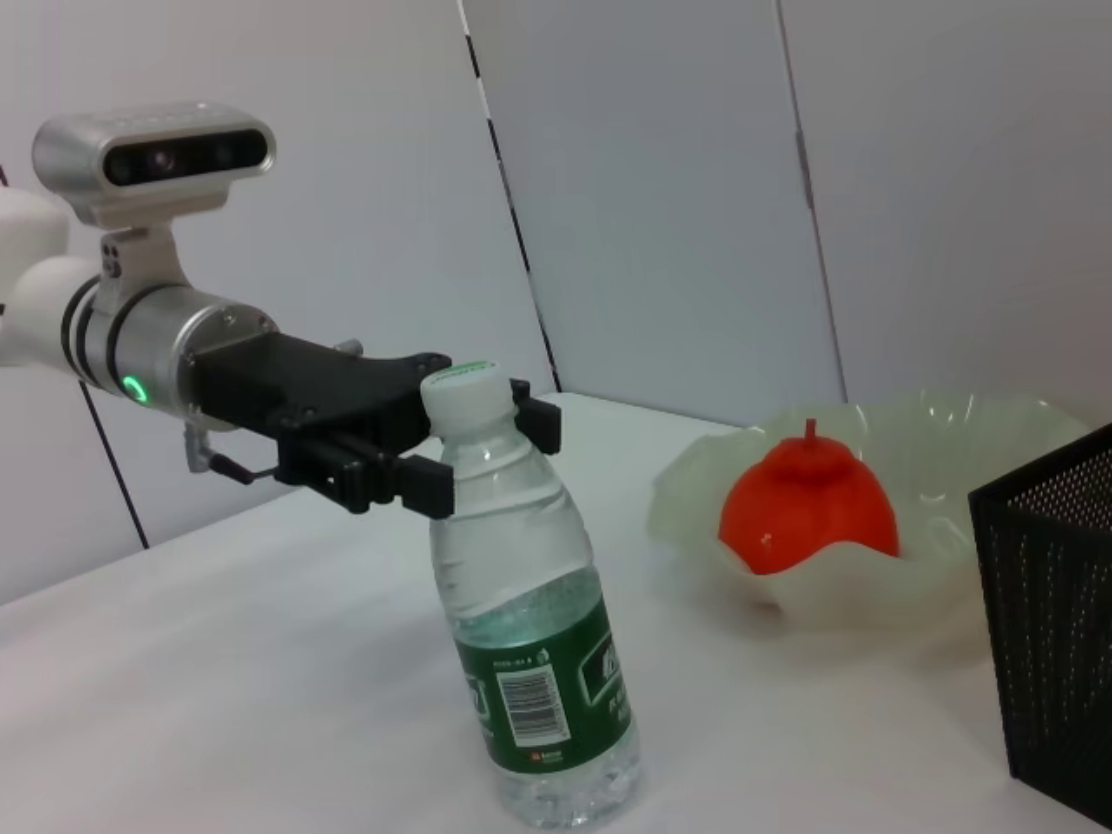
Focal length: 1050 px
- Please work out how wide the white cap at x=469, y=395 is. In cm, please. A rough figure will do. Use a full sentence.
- Measured across, the white cap at x=469, y=395 comes to 3 cm.
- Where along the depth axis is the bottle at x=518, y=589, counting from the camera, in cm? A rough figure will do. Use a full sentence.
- The depth at the bottle at x=518, y=589 is 38 cm.
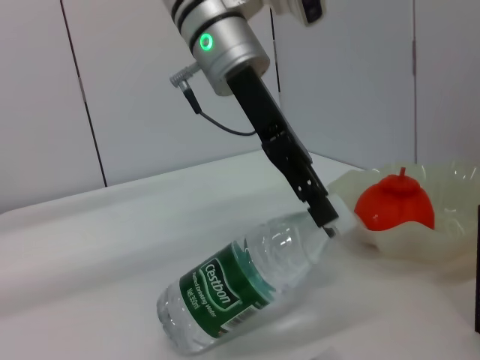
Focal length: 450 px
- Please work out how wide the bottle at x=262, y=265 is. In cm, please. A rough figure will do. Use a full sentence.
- Measured across, the bottle at x=262, y=265 comes to 6 cm.
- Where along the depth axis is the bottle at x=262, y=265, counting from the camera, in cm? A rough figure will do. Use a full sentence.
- The depth at the bottle at x=262, y=265 is 36 cm.
